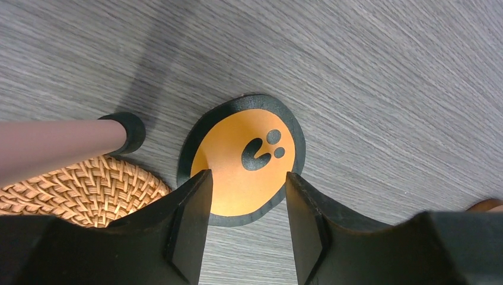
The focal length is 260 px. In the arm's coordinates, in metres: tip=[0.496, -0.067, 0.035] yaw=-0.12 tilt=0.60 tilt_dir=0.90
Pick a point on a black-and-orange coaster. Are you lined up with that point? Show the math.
Black-and-orange coaster: at (245, 142)
Spot straight below the gripper: (239, 165)
Offset right in the image ≈ 0.003 m
Offset up in the image ≈ 0.015 m
Image right, in the arm's axes = (cos(yaw), sin(yaw)) = (cos(-0.12), sin(-0.12)) = (0.993, -0.120)
Image up, in the arm's axes = (-sin(yaw), cos(yaw)) = (0.120, 0.993)
Move = offset right · image right + offset up · image up = 0.003 · (0.993, -0.120) + 0.015 · (0.120, 0.993) = (0.005, 0.015) m
Target = tip + move = (0.496, -0.067) + (0.005, 0.015) = (0.501, -0.052) m
Distance to move = √(0.005² + 0.015²) = 0.016 m
Lined up (within 0.02 m)? 0.016 < 0.02, so yes
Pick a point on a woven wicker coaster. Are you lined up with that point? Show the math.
Woven wicker coaster: at (95, 191)
Spot straight below the gripper: (239, 165)
Offset right in the image ≈ -0.081 m
Offset up in the image ≈ -0.002 m
Image right, in the arm's axes = (cos(yaw), sin(yaw)) = (cos(-0.12), sin(-0.12)) = (0.993, -0.120)
Image up, in the arm's axes = (-sin(yaw), cos(yaw)) = (0.120, 0.993)
Move = offset right · image right + offset up · image up = -0.081 · (0.993, -0.120) + (-0.002) · (0.120, 0.993) = (-0.081, 0.008) m
Target = tip + move = (0.496, -0.067) + (-0.081, 0.008) = (0.415, -0.059) m
Distance to move = √((-0.081)² + 0.008²) = 0.081 m
Lined up (within 0.02 m)? 0.081 ≥ 0.02, so no
